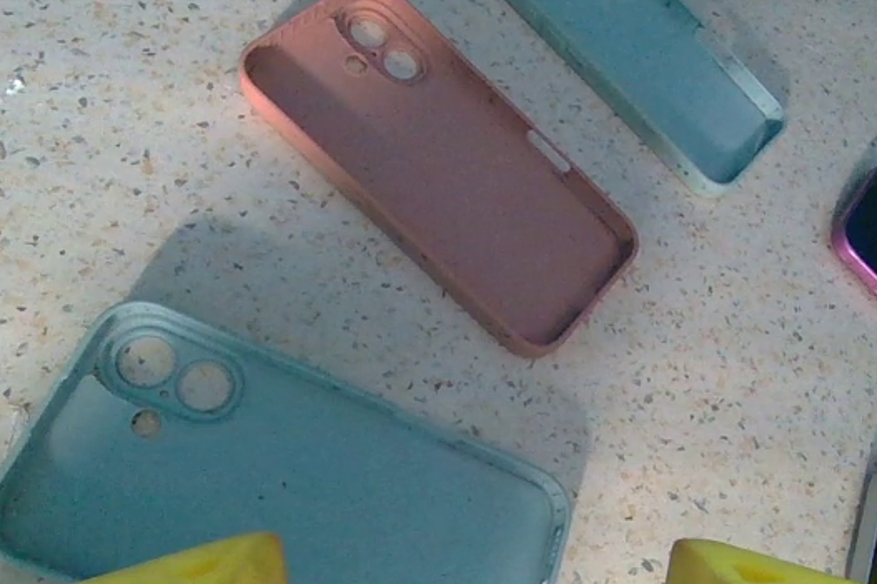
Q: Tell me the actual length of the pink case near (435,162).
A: About 152 mm.
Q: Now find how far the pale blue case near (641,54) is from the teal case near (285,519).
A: About 251 mm.
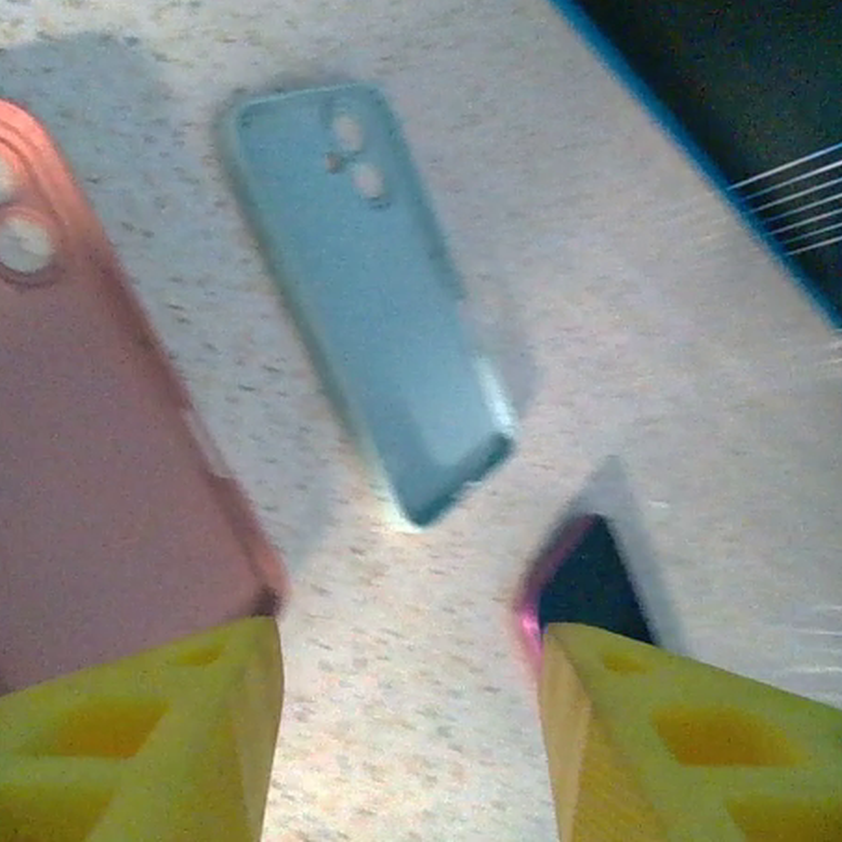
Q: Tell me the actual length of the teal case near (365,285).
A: About 151 mm.
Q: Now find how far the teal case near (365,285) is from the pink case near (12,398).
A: About 120 mm.
